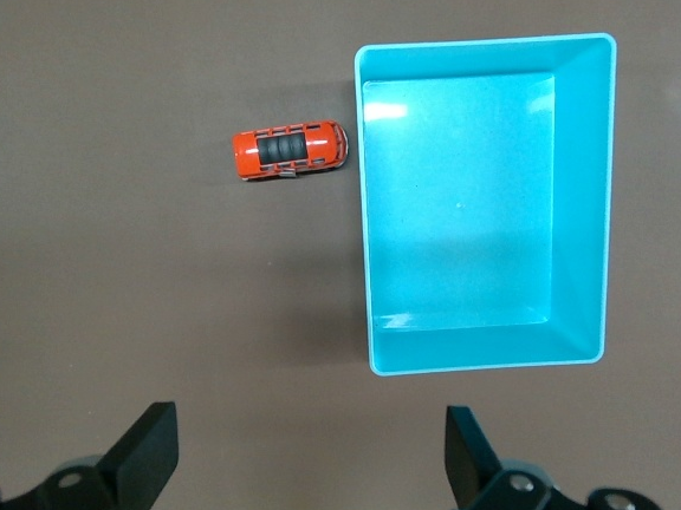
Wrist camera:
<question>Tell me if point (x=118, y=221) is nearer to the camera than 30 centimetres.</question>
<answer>no</answer>
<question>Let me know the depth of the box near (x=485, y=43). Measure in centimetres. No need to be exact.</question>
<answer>40 centimetres</answer>
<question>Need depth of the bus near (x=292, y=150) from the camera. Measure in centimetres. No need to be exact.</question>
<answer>47 centimetres</answer>
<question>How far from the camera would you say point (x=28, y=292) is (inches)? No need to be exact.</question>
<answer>22 inches</answer>
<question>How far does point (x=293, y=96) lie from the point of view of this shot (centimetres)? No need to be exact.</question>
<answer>51 centimetres</answer>
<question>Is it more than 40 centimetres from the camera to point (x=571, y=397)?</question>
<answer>yes</answer>
